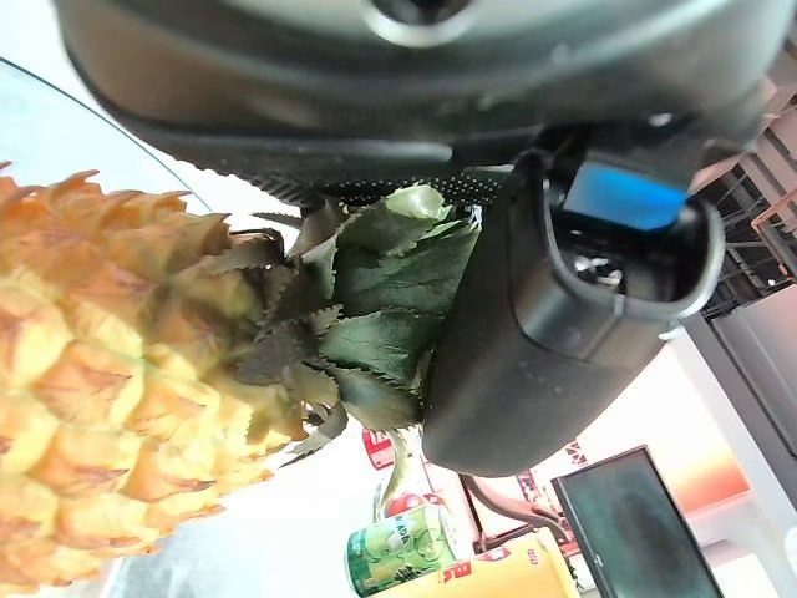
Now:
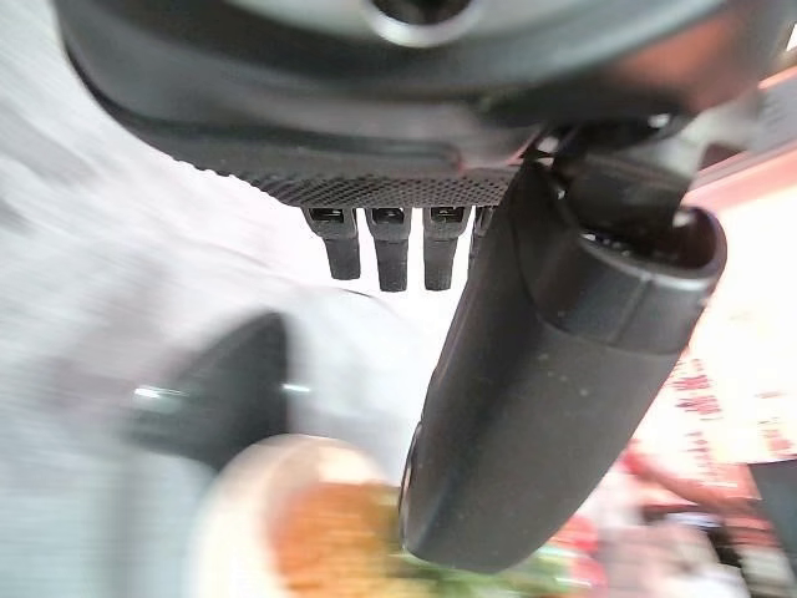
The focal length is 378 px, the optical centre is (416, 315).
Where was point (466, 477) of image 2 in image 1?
on the gripper
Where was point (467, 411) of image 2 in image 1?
on the gripper
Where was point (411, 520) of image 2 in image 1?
moved
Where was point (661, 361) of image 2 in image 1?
on the gripper
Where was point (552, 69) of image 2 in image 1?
on the gripper
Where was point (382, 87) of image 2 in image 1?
on the gripper
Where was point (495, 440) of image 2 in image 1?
on the gripper
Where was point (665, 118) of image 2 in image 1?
on the gripper
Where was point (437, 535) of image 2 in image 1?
on the gripper
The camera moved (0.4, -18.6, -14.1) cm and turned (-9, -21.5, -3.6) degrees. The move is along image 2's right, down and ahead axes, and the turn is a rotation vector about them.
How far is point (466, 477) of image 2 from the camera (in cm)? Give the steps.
In image 1: it moves with the camera, so can't triangulate
Depth ≈ 7.2 cm
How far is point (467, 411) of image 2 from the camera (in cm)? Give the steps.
In image 1: it moves with the camera, so can't triangulate
Depth ≈ 6.7 cm
